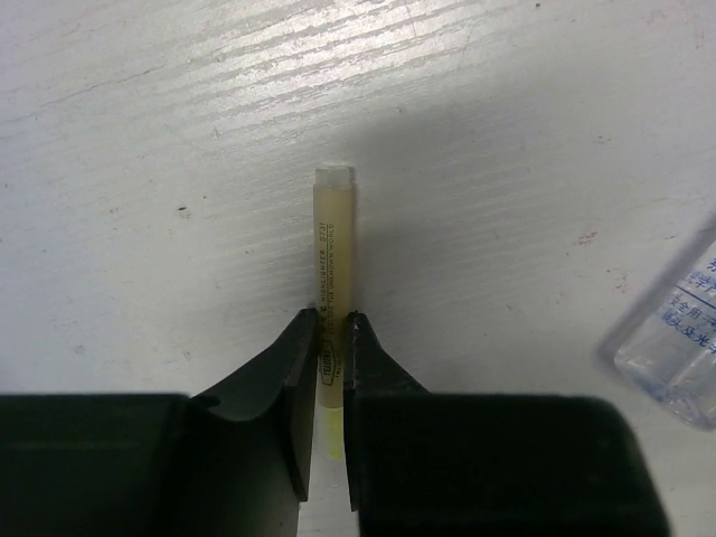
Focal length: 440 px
less depth (the spot at pixel (416,316) vs the spot at pixel (166,33)):
spot at pixel (166,33)
the spot at pixel (63,120) camera depth (cm):
13.3
less depth (the spot at pixel (19,339) vs the spot at pixel (320,33)):
spot at pixel (320,33)
